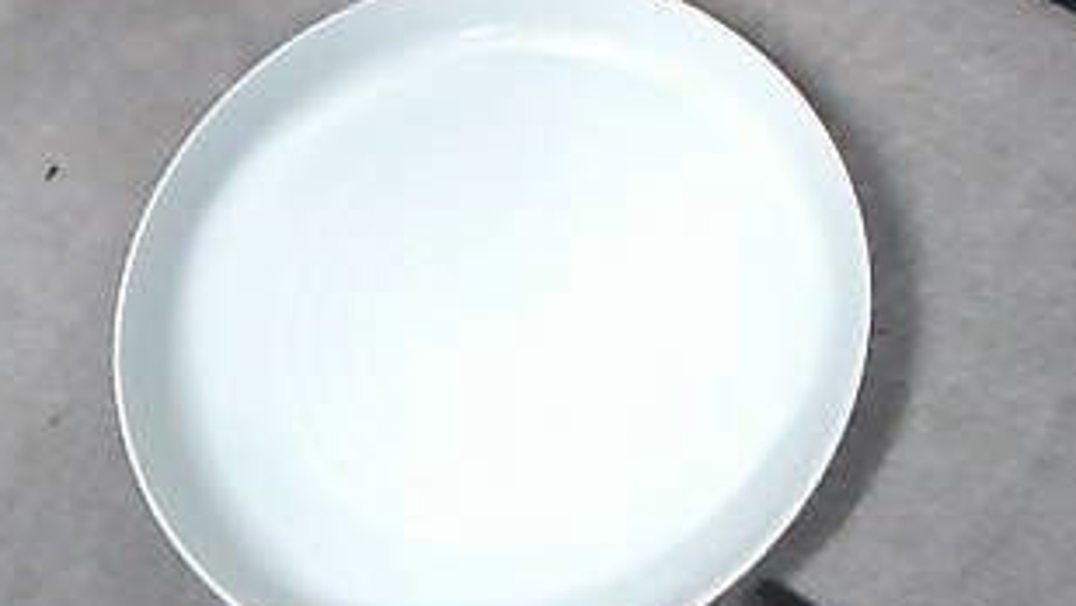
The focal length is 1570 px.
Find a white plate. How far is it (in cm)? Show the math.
Pixel: (489, 318)
Opposite edges: (147, 499), (839, 153)
Size in the image = √((839 − 147)² + (499 − 153)²) = 774 px
Physical size ≈ 18.4 cm
Depth = focal length × physical size / size in the image = 1570 × 18.4 / 774 = 37.3 cm
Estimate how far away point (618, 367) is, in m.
0.375
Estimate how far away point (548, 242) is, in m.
0.394
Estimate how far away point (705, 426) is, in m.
0.362
